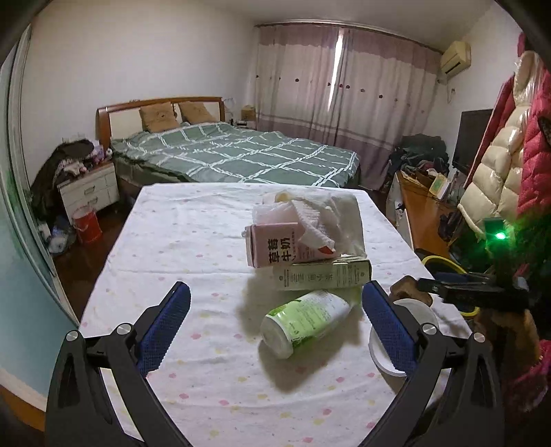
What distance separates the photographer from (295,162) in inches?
57.91

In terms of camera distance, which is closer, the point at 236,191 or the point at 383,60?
the point at 236,191

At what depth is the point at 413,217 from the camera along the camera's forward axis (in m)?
1.020

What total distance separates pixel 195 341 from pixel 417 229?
3.546ft

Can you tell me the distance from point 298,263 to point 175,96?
284.0 cm

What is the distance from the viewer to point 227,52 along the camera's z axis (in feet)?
7.911

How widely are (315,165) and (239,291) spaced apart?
1.339 m

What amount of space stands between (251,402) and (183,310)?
14.9 centimetres

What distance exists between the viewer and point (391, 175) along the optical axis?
7.045 ft

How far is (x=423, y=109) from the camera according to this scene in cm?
216.6

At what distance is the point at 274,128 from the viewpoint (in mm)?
3277

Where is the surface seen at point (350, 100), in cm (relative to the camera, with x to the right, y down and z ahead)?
(114.5, -188.2, 260.2)

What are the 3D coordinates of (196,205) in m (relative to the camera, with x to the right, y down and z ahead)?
(-0.173, -0.050, 0.458)

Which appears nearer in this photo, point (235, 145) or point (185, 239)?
point (185, 239)

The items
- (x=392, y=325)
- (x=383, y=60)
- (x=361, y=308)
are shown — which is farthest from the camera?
(x=383, y=60)

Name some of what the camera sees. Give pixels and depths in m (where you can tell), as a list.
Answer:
- long carton (322, 275): 0.235 m
- white paper towel (320, 215): 0.265 m
- wooden desk (424, 210): 1.141 m
- white bowl (383, 354)
- bed (234, 155): 1.516 m
- pink milk carton (276, 248): 0.234 m

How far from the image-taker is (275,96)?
3043 millimetres

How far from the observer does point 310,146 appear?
6.930 feet
